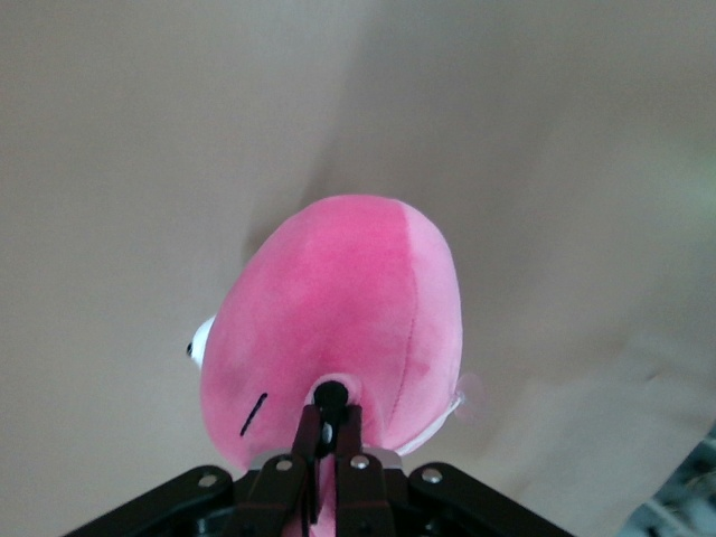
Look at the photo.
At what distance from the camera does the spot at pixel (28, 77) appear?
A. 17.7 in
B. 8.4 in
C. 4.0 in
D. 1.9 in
A
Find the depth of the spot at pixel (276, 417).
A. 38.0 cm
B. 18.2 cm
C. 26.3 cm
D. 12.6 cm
B
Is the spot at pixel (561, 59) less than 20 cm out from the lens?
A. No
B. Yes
A
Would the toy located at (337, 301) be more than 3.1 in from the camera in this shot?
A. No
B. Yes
B
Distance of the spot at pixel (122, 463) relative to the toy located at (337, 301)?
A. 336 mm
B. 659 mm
B
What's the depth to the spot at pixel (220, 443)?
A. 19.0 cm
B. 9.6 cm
A
